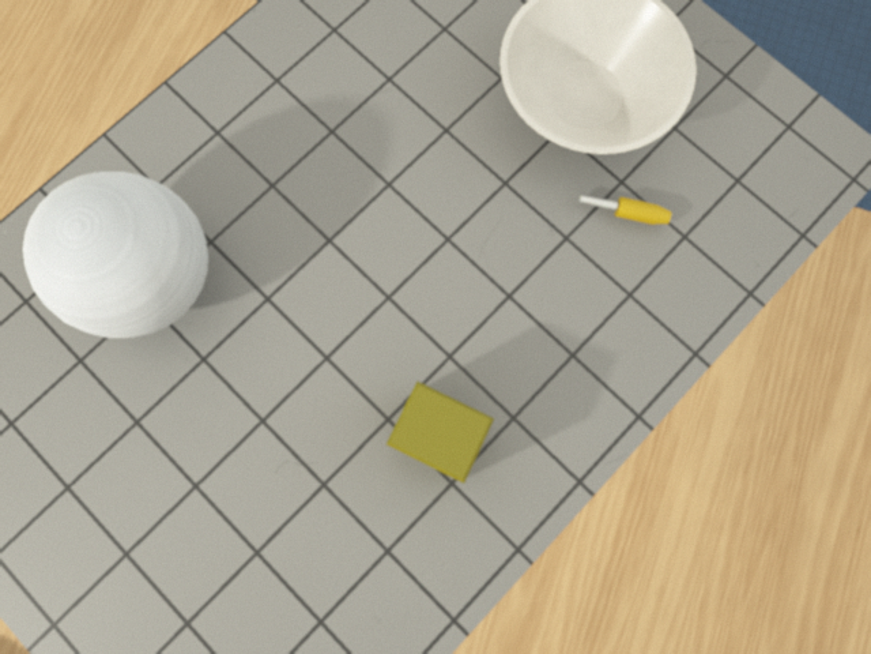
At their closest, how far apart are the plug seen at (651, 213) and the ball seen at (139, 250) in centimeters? 16.6 centimetres.
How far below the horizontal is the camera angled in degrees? 78 degrees.
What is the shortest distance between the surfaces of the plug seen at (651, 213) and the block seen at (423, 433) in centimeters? 10.9 centimetres.
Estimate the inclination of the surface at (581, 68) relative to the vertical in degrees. 89 degrees.
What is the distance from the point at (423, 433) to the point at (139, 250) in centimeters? 12.5 centimetres.
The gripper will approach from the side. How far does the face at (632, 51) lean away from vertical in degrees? 43 degrees.
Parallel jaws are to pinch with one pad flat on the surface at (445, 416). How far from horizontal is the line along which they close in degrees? 90 degrees.
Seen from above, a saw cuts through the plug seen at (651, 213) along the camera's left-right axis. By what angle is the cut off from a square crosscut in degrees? 76 degrees.
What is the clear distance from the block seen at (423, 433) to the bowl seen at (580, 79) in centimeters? 11.9 centimetres.
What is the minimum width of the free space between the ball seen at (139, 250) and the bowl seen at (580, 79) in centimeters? 14.3 centimetres.
